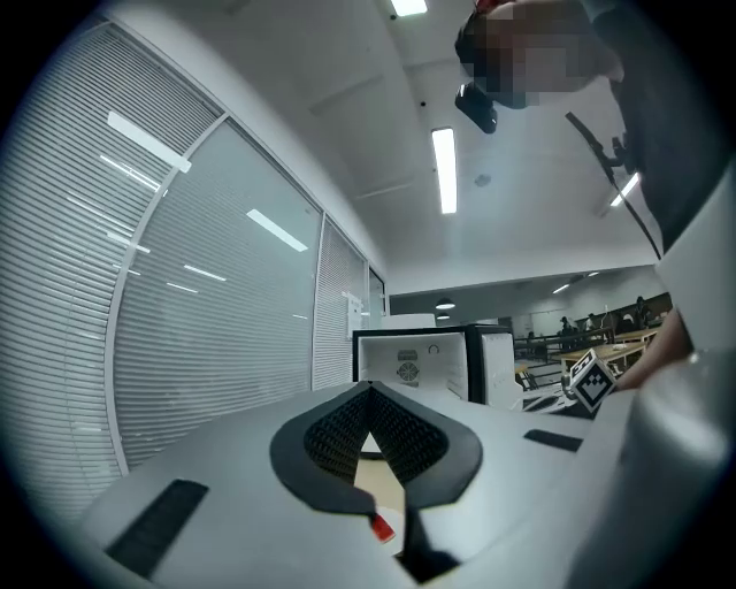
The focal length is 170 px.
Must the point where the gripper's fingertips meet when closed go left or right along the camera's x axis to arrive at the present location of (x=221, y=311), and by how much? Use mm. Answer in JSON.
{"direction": "left", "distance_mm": 681}

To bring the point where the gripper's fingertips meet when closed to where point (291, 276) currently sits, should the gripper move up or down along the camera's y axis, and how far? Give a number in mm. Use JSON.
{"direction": "up", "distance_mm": 203}

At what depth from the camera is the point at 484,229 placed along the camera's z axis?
2879 millimetres

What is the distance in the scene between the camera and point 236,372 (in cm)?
68.1

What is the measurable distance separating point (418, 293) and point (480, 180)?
206.6 centimetres

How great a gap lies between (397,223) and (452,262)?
1273 mm

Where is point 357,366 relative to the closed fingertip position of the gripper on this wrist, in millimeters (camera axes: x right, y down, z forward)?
(-46, 186, 480)

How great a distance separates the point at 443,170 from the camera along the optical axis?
5.015 feet

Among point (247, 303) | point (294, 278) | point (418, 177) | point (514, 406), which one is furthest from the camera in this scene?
point (418, 177)

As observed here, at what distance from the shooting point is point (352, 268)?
2.030m

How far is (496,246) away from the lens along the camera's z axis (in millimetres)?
2730

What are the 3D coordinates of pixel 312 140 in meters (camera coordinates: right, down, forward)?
(-0.588, -1.668, 1.421)

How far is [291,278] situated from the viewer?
3.669ft

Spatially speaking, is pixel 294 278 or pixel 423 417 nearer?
pixel 423 417

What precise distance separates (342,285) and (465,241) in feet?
8.625

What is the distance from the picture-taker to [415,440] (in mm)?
66

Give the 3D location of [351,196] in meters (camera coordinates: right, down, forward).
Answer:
(-0.231, -1.424, 2.207)

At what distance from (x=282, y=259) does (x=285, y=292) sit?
0.220m

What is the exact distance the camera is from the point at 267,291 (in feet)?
3.038

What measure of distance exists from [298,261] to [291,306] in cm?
33.8

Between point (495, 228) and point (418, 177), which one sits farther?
point (495, 228)

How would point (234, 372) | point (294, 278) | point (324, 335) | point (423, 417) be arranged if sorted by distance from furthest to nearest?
point (324, 335) → point (294, 278) → point (234, 372) → point (423, 417)

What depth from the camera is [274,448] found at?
4.6 cm

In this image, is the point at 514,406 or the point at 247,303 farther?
the point at 247,303

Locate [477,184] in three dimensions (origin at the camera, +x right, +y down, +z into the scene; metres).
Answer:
(1.254, -1.306, 1.590)

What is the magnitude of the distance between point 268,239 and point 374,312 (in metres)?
2.057

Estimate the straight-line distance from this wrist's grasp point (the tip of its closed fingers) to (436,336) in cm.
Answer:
53.8
